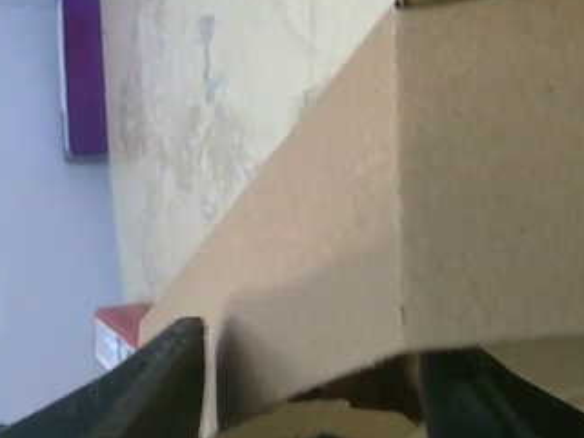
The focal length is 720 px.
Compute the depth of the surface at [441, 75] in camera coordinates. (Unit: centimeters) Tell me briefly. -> 10.3 cm from the camera.
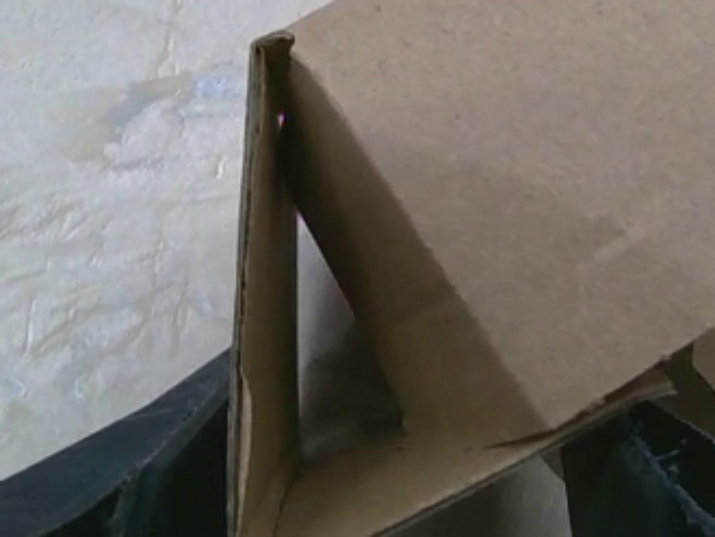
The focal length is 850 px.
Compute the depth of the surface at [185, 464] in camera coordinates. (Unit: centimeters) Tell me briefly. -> 10.0 cm from the camera.
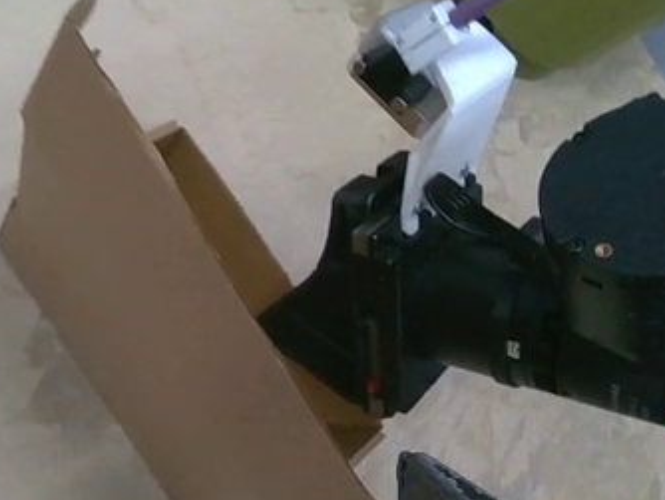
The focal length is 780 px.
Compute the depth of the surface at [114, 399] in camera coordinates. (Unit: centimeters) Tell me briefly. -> 33.8 cm from the camera.
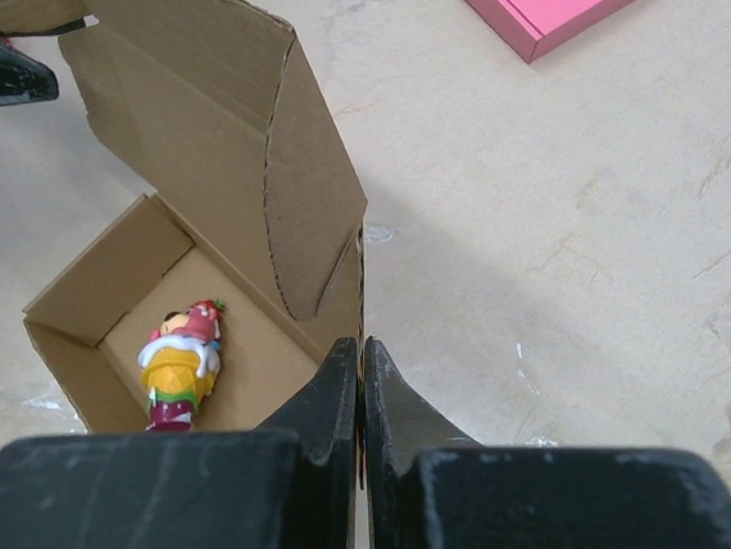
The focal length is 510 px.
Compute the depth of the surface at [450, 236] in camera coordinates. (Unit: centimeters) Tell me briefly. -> 32.5 cm from the camera.
